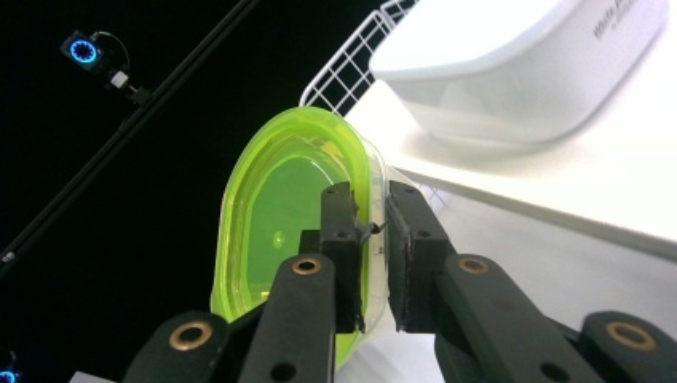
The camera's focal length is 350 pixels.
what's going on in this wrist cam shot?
A black two-fingered gripper is holding the edge of a bright green container next to a white surface with a white container on it, against a dark background.

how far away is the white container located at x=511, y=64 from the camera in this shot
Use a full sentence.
The distance from the camera to the white container located at x=511, y=64 is 13.5 cm.

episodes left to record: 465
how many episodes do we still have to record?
There are 465 episodes left to record.

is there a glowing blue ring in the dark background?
Yes, at the upper left.

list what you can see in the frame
A black gripper, a green container, a white container, a white wire rack, a white surface, and a camera-like device with a blue glowing ring.

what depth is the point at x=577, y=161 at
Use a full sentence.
In this image, the depth of the point at x=577, y=161 is roughly 15.1 cm.

